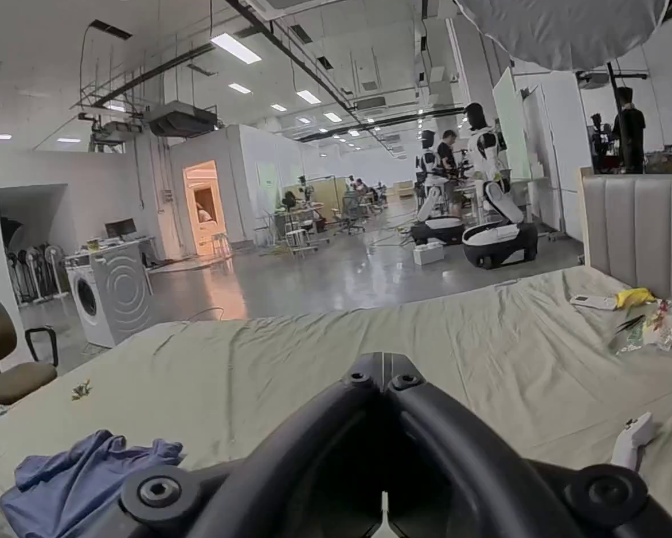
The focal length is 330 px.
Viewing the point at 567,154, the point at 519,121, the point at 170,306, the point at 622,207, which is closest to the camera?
the point at 622,207

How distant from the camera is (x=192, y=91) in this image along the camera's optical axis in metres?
6.845

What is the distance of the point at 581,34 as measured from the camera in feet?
2.344

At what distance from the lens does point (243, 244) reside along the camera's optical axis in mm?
7590

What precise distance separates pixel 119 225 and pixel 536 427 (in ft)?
27.314

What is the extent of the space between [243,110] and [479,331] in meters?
8.641

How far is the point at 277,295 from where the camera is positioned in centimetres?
372.7

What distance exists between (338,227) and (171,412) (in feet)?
21.500

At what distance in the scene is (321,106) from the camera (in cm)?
763.4

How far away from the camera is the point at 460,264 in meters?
3.206

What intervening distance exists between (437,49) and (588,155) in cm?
599.2

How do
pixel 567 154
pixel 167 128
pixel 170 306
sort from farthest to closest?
pixel 167 128 > pixel 170 306 > pixel 567 154

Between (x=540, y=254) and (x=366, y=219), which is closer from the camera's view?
(x=540, y=254)

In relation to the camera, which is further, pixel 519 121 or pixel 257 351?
pixel 519 121

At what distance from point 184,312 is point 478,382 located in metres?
3.623

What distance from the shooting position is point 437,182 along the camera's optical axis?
381.4 cm

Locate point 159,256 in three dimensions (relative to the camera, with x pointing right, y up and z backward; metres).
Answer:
(-4.350, 0.179, -7.367)

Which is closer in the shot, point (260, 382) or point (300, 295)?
point (260, 382)

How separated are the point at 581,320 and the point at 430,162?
3544 mm

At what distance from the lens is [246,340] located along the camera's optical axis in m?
1.140

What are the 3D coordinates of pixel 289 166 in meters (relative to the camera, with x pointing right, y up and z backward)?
(-1.255, 2.601, -8.101)

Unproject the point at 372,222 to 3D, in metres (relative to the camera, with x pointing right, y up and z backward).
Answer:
(0.815, 1.031, -7.130)

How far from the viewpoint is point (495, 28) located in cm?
91.4
